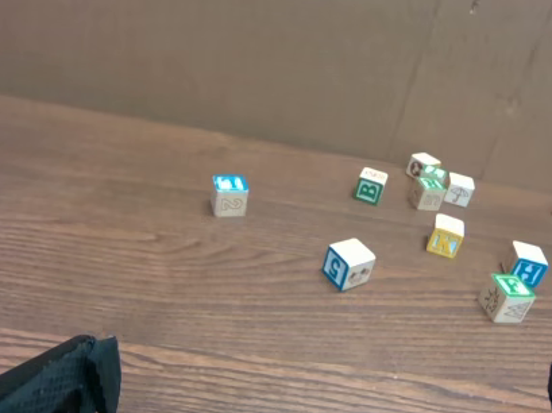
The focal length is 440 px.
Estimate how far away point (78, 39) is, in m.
0.567
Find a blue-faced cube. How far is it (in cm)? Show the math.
Location: (350, 259)
Endpoints: (330, 245), (365, 281)
Size in pixels = sqrt((365 - 330)^2 + (281 - 245)^2) = 50 px
Physical size ≈ 4.5 cm
Distance from the camera = focal length * physical size / size in pixels = 440 * 4.5 / 50 = 39.6 cm
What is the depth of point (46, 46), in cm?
57.3
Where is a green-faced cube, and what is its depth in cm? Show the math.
Location: (505, 298)
Endpoints: (492, 320), (519, 279)
Size in pixels = sqrt((519 - 492)^2 + (320 - 279)^2) = 49 px
Physical size ≈ 4.3 cm
Distance from the camera = focal length * physical size / size in pixels = 440 * 4.3 / 49 = 38.6 cm
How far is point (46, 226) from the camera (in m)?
0.370
